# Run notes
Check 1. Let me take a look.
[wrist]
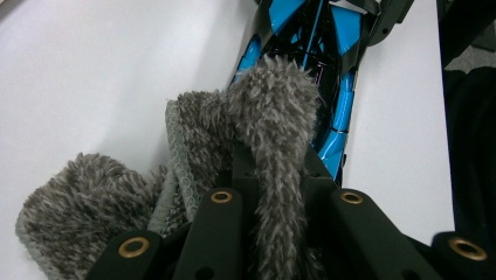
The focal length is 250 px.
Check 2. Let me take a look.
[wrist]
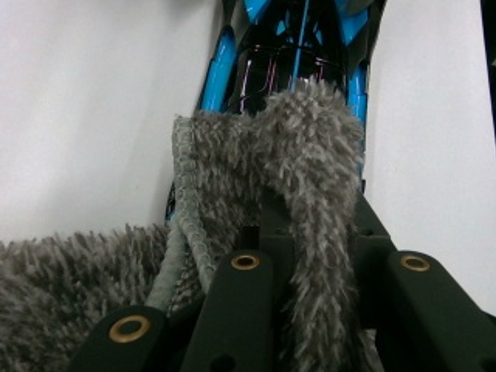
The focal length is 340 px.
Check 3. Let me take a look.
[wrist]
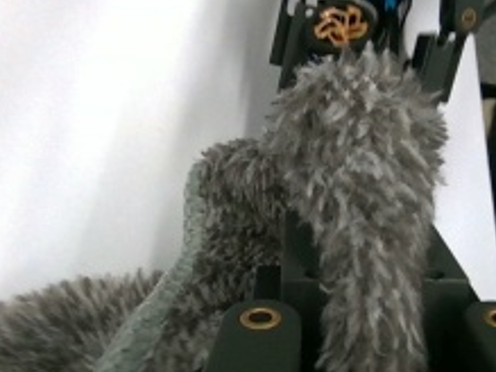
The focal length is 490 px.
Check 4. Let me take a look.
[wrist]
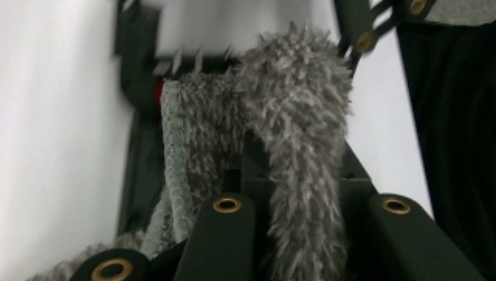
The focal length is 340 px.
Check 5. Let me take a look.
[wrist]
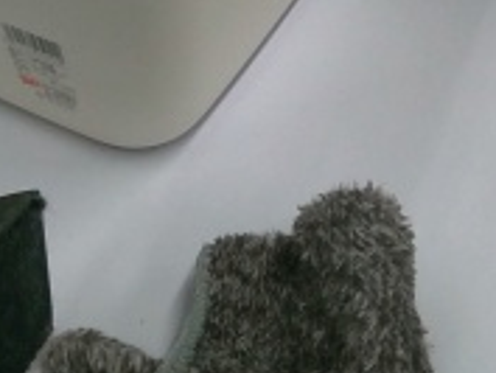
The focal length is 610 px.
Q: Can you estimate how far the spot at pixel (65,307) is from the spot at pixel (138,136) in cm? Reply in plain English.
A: About 7.2 centimeters.
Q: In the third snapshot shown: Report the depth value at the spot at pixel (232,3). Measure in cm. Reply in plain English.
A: Close to 24.1 centimeters.
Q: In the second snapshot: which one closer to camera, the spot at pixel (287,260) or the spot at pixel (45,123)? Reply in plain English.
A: The spot at pixel (287,260) is the nearer one.
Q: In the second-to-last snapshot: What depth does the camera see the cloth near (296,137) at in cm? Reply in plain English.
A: I'd estimate 7.5 centimeters.
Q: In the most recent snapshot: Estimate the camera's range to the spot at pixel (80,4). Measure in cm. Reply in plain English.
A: Roughly 18.9 centimeters from the viewpoint.
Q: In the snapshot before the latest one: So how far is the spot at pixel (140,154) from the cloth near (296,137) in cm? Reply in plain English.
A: 7.7 centimeters or so.
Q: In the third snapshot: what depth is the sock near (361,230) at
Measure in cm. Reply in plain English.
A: It's 7.4 centimeters away.
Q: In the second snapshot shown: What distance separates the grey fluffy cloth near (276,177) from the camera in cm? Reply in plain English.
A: Roughly 8.6 centimeters.
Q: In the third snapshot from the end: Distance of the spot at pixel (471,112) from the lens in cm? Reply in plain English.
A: The spot at pixel (471,112) sits about 22.1 centimeters away.
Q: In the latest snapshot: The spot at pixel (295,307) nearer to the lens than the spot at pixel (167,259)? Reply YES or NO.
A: YES.
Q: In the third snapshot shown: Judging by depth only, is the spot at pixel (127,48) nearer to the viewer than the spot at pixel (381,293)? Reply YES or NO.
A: NO.
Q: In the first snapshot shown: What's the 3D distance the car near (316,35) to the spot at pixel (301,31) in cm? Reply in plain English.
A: About 0.9 centimeters, straight-line.
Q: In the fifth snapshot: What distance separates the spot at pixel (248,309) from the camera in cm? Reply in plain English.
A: The depth is 19.3 centimeters.
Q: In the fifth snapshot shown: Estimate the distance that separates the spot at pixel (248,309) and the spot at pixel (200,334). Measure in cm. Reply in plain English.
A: approx 1.9 centimeters
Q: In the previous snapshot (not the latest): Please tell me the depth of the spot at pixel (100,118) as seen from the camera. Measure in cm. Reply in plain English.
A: The depth is 15.3 centimeters.
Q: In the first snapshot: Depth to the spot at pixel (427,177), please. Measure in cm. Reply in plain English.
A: Close to 14.9 centimeters.
